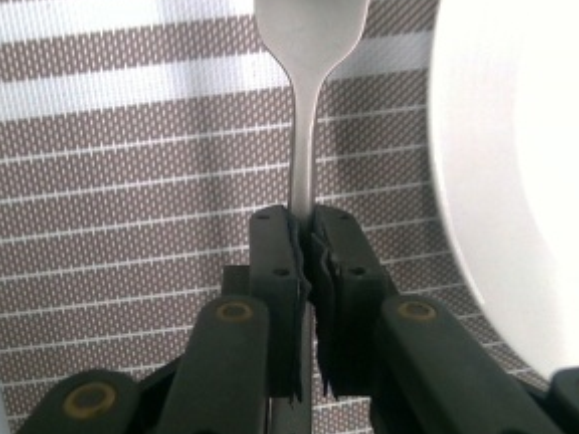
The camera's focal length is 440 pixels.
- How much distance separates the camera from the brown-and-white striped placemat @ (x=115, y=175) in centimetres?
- 13.6 centimetres
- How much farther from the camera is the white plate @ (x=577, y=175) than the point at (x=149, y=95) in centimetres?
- 2.1 centimetres
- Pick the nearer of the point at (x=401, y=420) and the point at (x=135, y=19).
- the point at (x=401, y=420)
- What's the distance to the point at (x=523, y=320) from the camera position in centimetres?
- 13.2 centimetres
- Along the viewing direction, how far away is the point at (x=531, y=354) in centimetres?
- 13.2 centimetres
